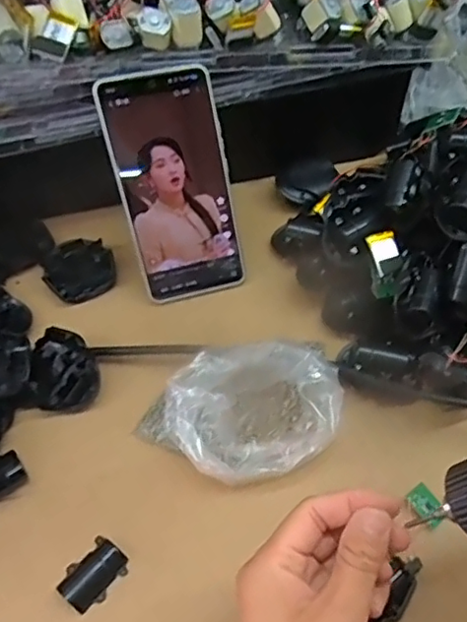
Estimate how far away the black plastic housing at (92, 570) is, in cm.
35.2
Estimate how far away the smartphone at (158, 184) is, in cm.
43.7
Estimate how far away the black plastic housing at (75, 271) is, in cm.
47.2
